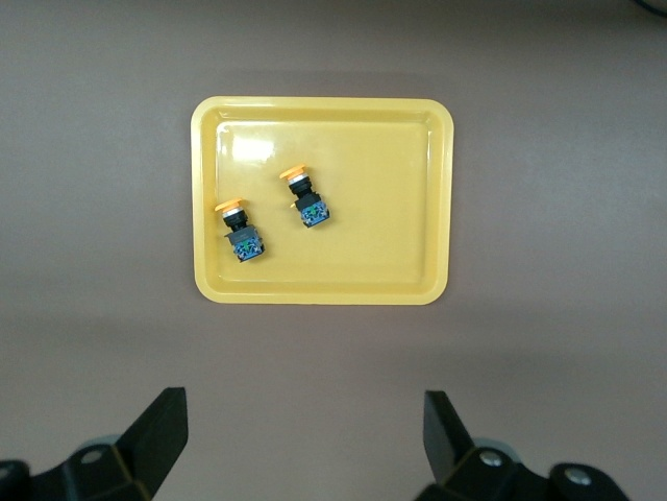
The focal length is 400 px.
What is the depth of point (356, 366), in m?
0.571
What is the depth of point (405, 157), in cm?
54.1
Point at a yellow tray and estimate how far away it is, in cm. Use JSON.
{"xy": [386, 209], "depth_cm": 54.9}
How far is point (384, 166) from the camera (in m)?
0.543
